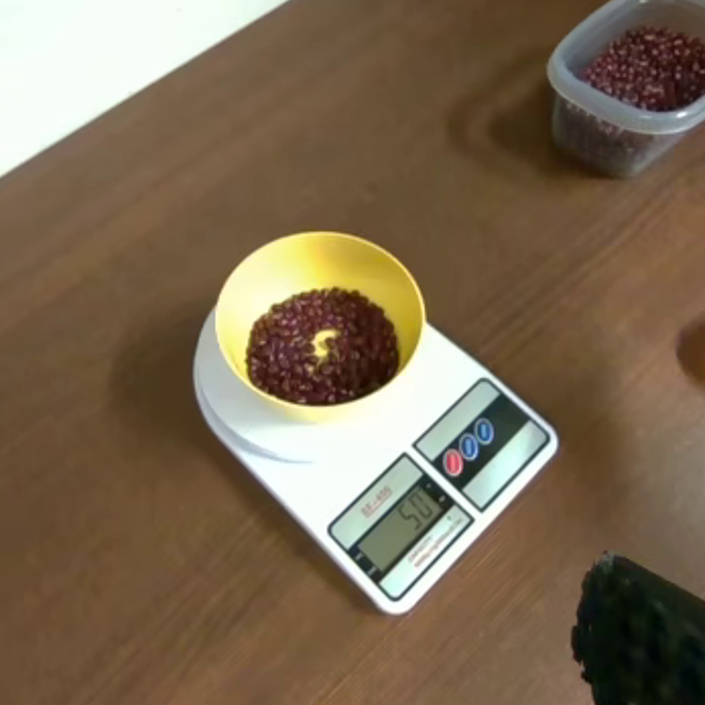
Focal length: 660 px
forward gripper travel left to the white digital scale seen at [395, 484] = 25 cm
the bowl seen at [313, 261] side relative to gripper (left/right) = right
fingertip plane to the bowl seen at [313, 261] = 33 cm
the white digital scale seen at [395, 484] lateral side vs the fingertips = right
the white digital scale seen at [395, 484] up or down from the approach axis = down
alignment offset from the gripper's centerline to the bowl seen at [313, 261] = 2 cm right and 6 cm down
